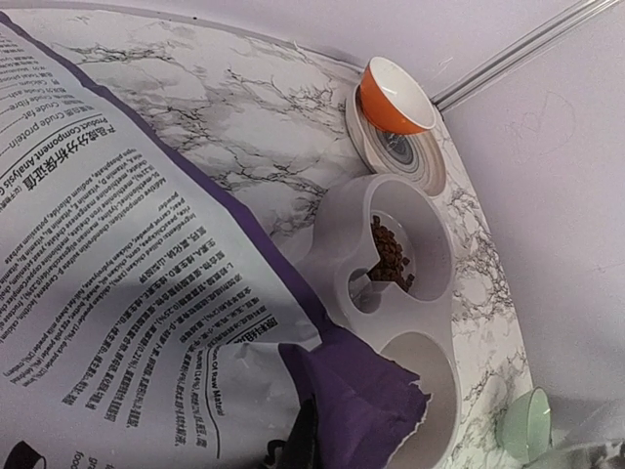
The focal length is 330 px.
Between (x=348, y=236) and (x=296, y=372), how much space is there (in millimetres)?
176

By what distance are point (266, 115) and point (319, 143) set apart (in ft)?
0.218

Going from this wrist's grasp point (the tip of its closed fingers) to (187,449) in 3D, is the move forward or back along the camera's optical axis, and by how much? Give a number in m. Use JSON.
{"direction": "back", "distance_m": 0.021}

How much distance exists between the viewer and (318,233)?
0.949ft

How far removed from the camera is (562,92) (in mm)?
471

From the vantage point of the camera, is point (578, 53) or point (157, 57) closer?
point (157, 57)

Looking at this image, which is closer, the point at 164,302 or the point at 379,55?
the point at 164,302

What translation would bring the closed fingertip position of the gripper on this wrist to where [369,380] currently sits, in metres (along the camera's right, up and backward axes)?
(0.016, 0.007, -0.010)

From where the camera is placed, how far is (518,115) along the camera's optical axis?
1.798 ft

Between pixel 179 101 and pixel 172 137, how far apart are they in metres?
0.042

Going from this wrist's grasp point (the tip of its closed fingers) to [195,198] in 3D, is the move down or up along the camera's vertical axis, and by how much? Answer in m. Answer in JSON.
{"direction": "up", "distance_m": 0.067}

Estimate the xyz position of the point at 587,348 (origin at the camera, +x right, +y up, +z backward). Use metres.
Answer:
(0.504, -0.201, -0.454)

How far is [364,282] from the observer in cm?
27.2

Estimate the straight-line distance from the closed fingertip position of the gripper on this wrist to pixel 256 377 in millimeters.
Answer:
23

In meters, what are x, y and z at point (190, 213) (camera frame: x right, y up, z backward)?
(-0.043, 0.009, -0.104)

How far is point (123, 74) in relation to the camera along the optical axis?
0.750 feet

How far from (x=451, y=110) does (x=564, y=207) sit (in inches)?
12.73

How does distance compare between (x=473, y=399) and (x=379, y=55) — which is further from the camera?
(x=379, y=55)

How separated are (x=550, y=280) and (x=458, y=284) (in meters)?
0.266

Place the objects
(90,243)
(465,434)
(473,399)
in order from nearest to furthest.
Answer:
(90,243) → (465,434) → (473,399)

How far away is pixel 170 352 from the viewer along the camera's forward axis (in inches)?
3.81

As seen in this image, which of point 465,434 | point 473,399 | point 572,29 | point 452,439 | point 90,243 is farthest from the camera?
point 572,29

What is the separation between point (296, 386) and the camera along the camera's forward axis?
93 mm

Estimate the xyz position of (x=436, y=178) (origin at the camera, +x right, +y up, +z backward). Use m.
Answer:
(0.170, 0.091, -0.452)

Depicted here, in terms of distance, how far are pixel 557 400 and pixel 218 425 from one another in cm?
71.3

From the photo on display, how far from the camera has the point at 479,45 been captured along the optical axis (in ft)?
1.638

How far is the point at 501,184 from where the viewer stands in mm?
589
